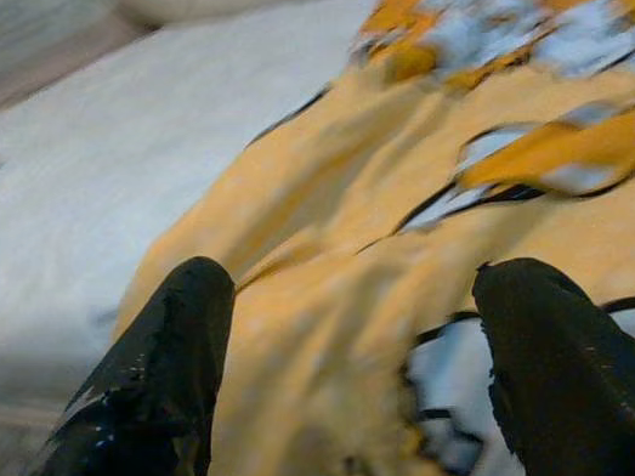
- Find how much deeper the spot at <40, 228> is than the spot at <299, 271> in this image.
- 20.1 cm
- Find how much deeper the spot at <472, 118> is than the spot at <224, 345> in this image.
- 33.7 cm
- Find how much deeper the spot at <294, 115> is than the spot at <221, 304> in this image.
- 28.9 cm
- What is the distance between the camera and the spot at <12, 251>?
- 48.3 cm
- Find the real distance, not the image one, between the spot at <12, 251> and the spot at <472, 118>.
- 45.5 cm
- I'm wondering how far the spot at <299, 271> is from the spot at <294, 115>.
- 13.9 cm
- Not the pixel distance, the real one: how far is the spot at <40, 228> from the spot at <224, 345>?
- 49.5 cm
